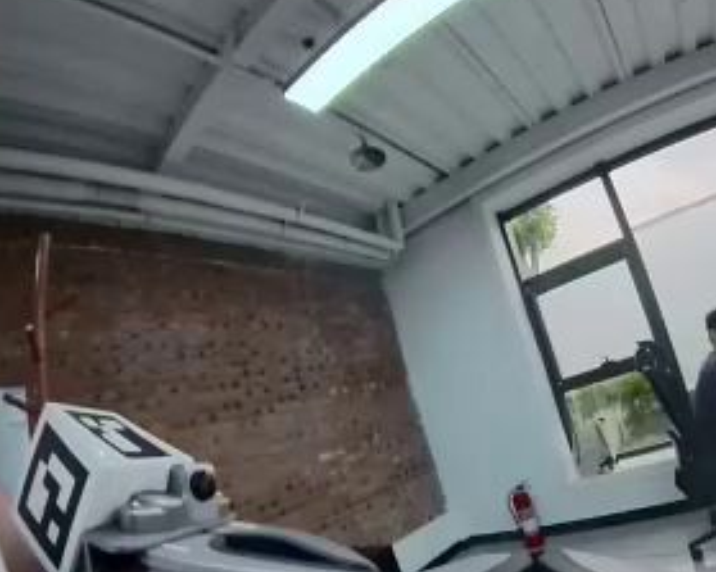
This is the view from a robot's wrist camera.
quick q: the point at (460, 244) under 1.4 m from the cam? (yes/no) no
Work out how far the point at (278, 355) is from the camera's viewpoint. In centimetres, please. 261.3
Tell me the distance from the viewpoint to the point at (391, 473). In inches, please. 106.0
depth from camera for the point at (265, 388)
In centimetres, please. 244.8
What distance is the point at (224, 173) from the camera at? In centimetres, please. 265.1
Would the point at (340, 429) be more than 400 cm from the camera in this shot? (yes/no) no
